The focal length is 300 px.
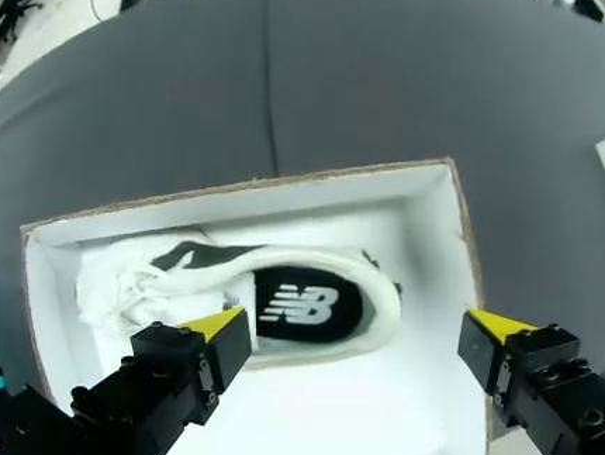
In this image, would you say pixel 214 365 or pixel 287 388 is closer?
pixel 214 365

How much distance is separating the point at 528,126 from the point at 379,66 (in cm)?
21.1

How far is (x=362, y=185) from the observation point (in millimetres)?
191

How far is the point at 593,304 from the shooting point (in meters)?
0.249

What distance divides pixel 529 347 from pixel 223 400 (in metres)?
0.279

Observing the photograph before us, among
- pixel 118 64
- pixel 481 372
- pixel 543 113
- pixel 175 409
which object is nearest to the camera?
pixel 175 409

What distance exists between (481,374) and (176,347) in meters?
0.096

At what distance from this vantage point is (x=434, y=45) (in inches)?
11.87

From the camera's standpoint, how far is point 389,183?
0.638ft

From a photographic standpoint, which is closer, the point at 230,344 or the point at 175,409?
the point at 175,409

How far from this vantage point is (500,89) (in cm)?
29.1

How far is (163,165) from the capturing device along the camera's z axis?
0.957 feet

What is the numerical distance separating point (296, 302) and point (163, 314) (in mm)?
102

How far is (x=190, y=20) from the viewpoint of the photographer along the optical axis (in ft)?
1.052

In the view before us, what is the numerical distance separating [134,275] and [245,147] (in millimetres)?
165

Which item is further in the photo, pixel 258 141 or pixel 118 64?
pixel 118 64

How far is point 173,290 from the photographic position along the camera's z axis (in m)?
0.192

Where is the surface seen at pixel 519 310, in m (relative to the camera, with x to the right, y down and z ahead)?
(0.235, 0.100, 0.257)

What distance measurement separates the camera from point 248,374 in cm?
25.7

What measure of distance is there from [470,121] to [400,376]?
28.9 centimetres

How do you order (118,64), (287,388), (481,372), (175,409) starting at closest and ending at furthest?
1. (175,409)
2. (481,372)
3. (287,388)
4. (118,64)

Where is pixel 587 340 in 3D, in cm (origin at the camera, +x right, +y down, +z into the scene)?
(37.4, 17.3, 24.3)

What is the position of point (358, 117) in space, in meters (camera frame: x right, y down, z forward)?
(0.056, -0.114, 0.291)
